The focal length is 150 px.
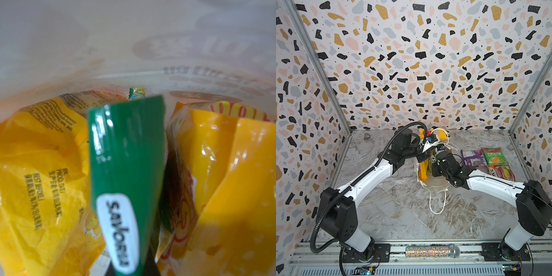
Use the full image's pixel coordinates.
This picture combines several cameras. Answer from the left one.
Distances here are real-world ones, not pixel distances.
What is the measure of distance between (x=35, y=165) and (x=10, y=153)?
0.013m

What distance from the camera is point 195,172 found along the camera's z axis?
2.75 inches

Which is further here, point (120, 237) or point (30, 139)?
point (30, 139)

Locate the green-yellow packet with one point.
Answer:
[125, 148]

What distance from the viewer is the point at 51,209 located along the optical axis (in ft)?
0.257

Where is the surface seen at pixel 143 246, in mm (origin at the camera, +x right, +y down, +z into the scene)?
(2, 38, 59)

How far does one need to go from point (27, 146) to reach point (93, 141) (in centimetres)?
4.5

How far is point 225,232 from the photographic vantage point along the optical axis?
0.211ft

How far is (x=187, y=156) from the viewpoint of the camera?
74mm

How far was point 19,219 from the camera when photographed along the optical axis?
72mm

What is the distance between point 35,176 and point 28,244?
1.34 inches

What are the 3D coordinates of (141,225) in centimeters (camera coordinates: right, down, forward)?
(0.1, 3.0, 5.8)

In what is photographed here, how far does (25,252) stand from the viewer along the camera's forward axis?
76 mm

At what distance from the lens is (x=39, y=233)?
0.078 meters

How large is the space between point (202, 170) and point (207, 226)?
21 millimetres

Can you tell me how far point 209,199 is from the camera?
2.62 inches
